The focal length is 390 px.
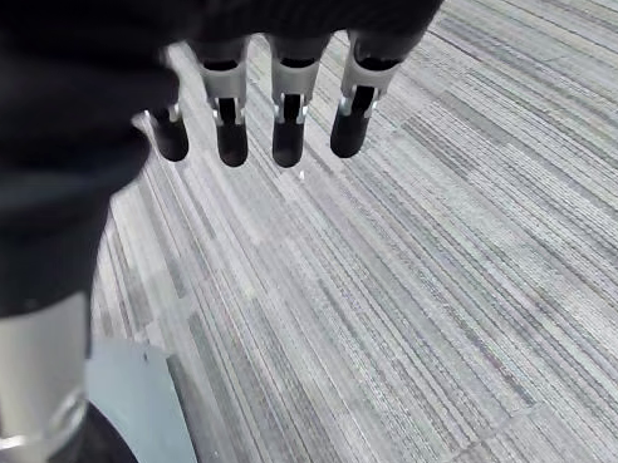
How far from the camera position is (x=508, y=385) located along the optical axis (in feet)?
1.479

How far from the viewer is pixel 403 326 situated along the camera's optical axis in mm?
518

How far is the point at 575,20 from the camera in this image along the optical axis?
0.631 metres

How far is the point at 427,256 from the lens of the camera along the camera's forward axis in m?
0.549

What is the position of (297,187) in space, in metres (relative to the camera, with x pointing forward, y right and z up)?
(0.693, -0.022, 0.077)

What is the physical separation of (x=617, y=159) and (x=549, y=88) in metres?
0.145

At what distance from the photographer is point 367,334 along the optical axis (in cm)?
52.8

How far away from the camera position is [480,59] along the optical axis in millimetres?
669

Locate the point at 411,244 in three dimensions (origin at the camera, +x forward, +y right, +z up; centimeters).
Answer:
(56.5, 14.3, -1.8)

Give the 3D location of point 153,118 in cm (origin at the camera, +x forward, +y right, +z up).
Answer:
(15.9, -6.4, 4.6)

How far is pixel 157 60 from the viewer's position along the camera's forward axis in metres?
0.065

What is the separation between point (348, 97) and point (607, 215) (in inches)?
19.18

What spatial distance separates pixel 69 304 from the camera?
7.8 centimetres

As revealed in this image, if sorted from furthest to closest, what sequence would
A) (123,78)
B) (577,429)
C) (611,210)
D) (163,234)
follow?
(163,234) → (611,210) → (577,429) → (123,78)

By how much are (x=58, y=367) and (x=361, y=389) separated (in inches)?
18.41

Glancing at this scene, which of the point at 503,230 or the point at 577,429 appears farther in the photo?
the point at 503,230

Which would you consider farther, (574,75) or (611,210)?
(574,75)

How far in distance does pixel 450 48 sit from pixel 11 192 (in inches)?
30.42

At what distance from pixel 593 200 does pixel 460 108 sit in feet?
0.759

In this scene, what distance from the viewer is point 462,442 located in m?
0.441

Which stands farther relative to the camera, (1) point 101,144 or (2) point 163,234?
(2) point 163,234

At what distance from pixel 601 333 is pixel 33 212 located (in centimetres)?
53.5

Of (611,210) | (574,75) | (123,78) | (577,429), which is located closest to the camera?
(123,78)
